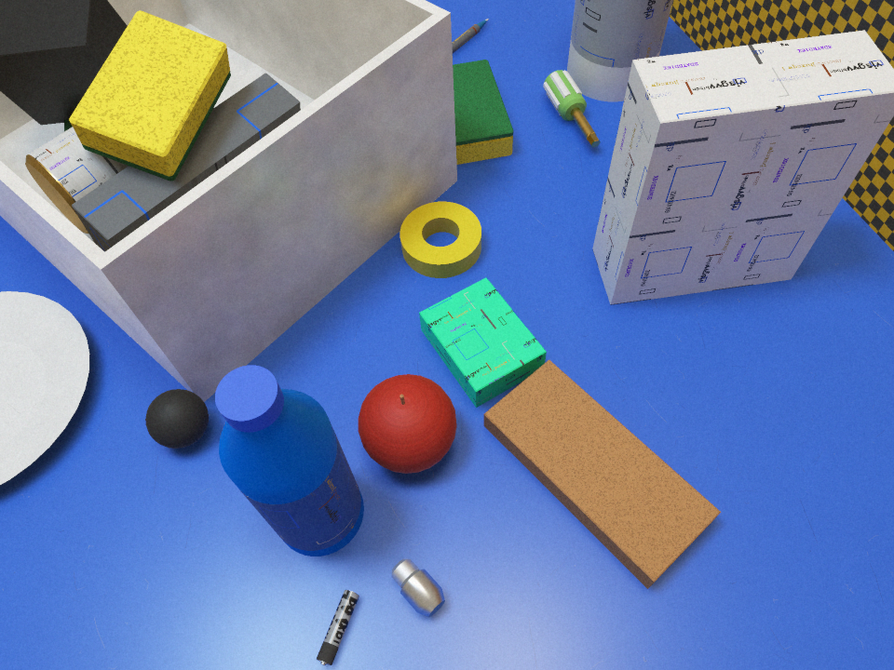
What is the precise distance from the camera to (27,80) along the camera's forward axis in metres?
0.60

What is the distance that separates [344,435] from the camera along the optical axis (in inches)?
20.53

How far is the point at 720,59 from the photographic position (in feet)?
1.44

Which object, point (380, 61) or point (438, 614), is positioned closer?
point (438, 614)

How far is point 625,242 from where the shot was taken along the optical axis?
510 millimetres

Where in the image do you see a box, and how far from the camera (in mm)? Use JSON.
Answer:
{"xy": [601, 472], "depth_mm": 476}

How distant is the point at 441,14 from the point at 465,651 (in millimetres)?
435

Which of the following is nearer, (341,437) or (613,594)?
(613,594)

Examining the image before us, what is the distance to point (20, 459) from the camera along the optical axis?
50.6cm

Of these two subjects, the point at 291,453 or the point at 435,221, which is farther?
the point at 435,221

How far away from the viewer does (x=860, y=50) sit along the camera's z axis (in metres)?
0.44

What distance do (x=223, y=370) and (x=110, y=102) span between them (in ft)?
0.69

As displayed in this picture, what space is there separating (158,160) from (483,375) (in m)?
0.28

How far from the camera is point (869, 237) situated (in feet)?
1.96

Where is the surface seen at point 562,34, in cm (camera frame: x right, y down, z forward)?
(12.5, -32.4, 76.0)

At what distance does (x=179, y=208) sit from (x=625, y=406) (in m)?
0.34

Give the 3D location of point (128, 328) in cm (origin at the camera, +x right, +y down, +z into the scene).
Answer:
(-24.1, -0.5, 53.4)

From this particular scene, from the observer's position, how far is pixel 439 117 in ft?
1.88
